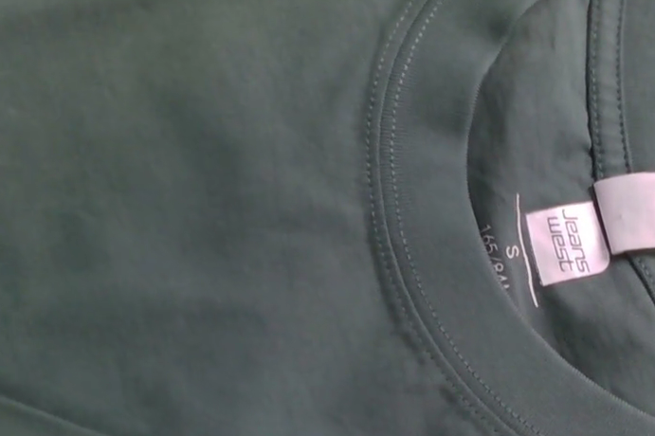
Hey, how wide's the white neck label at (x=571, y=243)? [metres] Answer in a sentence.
The white neck label at (x=571, y=243) is approximately 0.020 metres in width.

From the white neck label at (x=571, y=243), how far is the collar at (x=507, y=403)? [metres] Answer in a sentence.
The segment joining the white neck label at (x=571, y=243) and the collar at (x=507, y=403) has a length of 0.047 metres.

